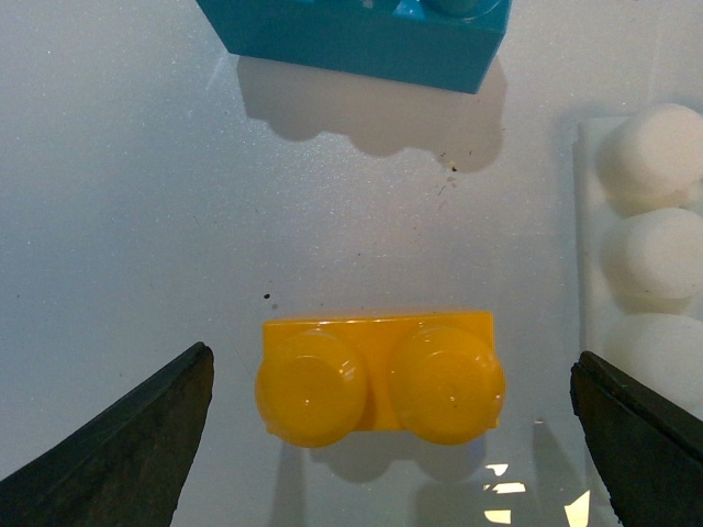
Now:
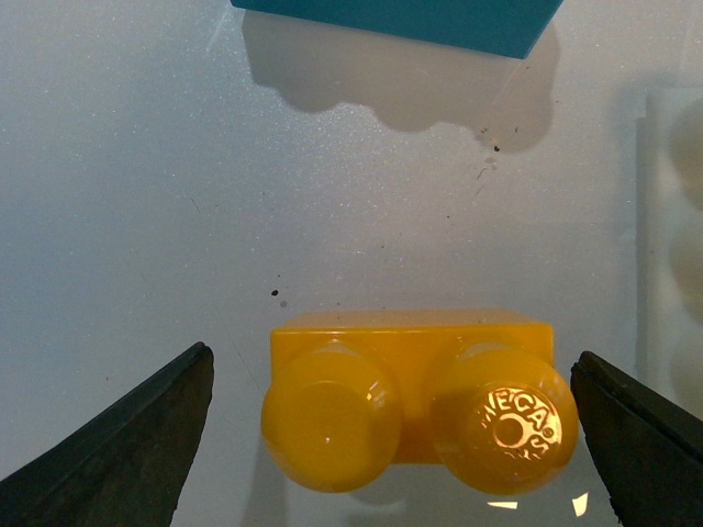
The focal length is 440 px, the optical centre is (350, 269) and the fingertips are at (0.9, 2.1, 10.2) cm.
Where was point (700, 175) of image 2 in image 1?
[621, 189]
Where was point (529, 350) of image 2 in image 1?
[473, 333]
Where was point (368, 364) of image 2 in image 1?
[342, 345]
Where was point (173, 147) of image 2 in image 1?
[177, 172]
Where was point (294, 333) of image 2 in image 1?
[282, 324]
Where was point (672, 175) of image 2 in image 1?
[599, 189]
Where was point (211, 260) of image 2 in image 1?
[211, 270]
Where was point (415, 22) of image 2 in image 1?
[382, 65]
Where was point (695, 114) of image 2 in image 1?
[617, 139]
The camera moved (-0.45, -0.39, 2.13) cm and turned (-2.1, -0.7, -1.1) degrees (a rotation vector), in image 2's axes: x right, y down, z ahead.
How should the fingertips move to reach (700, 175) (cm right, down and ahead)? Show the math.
Match in image 1: (621, 189)
Lens distortion: small
With the camera's turn undone = (621, 189) rotated by (2.1, 0.7, 1.1) degrees = (632, 177)
Parallax in x = 632 - 700 = -68 px
Pixels from centre = 632 - 350 = 282 px
Depth = (focal length × move right - pixels from centre × move ahead) / parallax = (440 × (-0.45) - 282 × 2.13) / (-68) = (-198 - 600.66) / (-68) = -798.66 / (-68) = 11.7 cm
Right of the camera = (x - centre x) × depth / focal length = (700 - 350) × 11.7 / 440 = 9.3 cm
Down from the camera = (y - centre y) × depth / focal length = (175 - 269) × 11.7 / 440 = -2.5 cm
Offset = (right, down, depth) - fingertips = (9.3, -2.5, 11.7) - (0.9, 2.1, 10.2) = (8.4, -4.6, 1.5) cm
Is that point where the fingertips would close? no
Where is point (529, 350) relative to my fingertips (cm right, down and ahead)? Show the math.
Match in image 1: (473, 333)
Lens distortion: small
With the camera's turn undone = (473, 333) rotated by (2.1, 0.7, 1.1) degrees = (477, 319)
Parallax in x = 477 - 529 = -52 px
Pixels from centre = 477 - 350 = 127 px
Depth = (focal length × move right - pixels from centre × move ahead) / parallax = (440 × (-0.45) - 127 × 2.13) / (-52) = (-198 - 270.51) / (-52) = -468.51 / (-52) = 9.0 cm
Right of the camera = (x - centre x) × depth / focal length = (529 - 350) × 9.0 / 440 = 3.7 cm
Down from the camera = (y - centre y) × depth / focal length = (350 - 269) × 9.0 / 440 = 1.7 cm
Offset = (right, down, depth) - fingertips = (3.7, 1.7, 9.0) - (0.9, 2.1, 10.2) = (2.8, -0.4, -1.2) cm
Is that point where the fingertips would close? maybe
